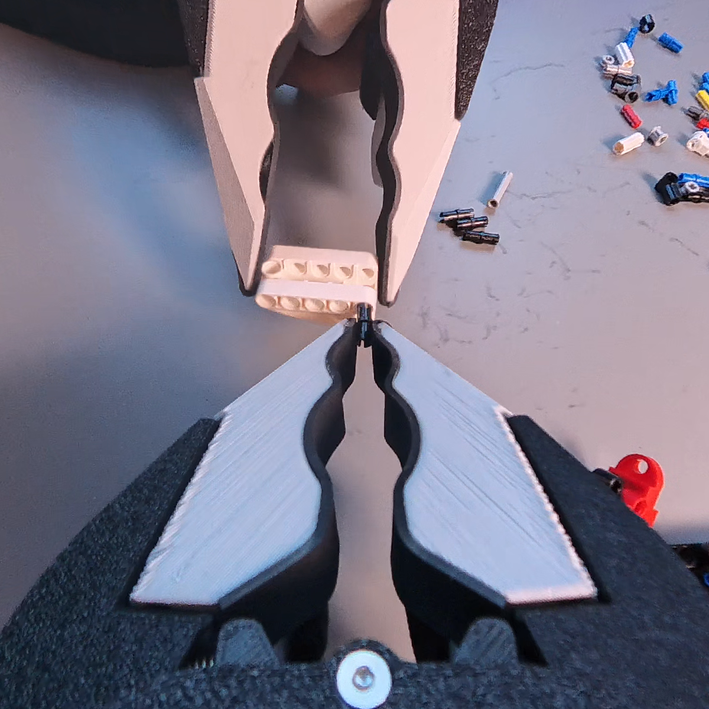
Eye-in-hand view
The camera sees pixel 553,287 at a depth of 22 cm.
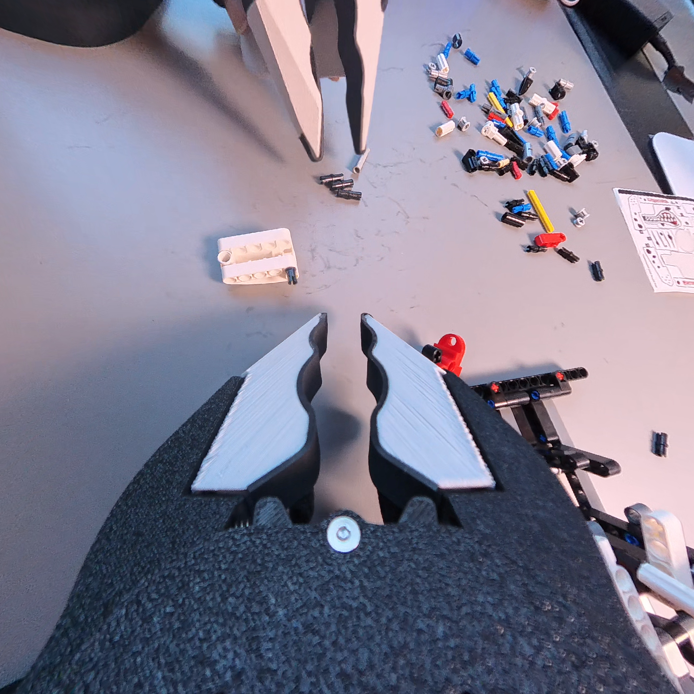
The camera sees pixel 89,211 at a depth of 15 cm.
